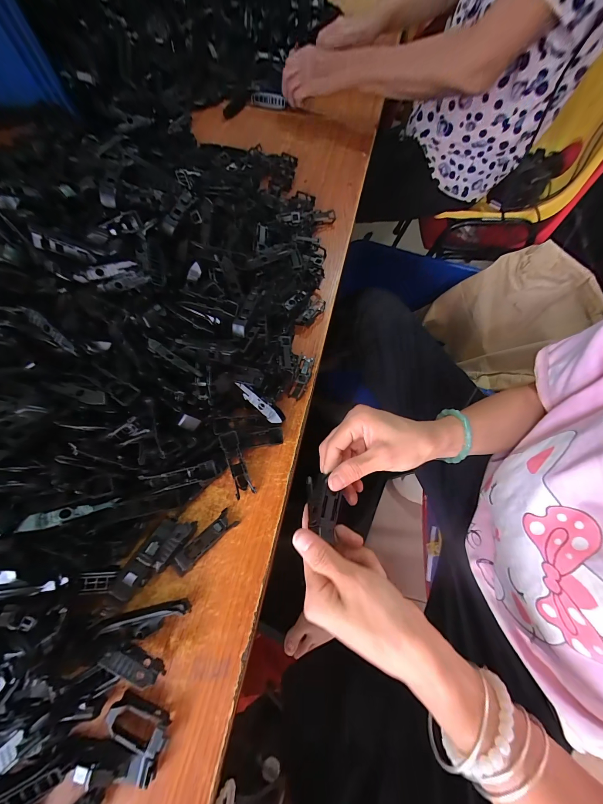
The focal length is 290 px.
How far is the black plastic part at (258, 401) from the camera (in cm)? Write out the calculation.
Edges: (236, 382), (281, 424)
Real size ≈ 6.8 cm
Apparent size = √((281 − 236)² + (424 − 382)²) = 62 px
Depth = focal length × real size / apparent size = 290 × 6.8 / 62 = 31.8 cm
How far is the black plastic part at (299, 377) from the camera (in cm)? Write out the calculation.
Edges: (307, 357), (295, 400)
Real size ≈ 5.5 cm
Apparent size = √((307 − 295)² + (400 − 357)²) = 45 px
Depth = focal length × real size / apparent size = 290 × 5.5 / 45 = 35.4 cm
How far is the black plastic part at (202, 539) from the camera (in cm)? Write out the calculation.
Edges: (175, 569), (228, 518)
Real size ≈ 7.2 cm
Apparent size = √((228 − 175)² + (569 − 518)²) = 74 px
Depth = focal length × real size / apparent size = 290 × 7.2 / 74 = 28.2 cm
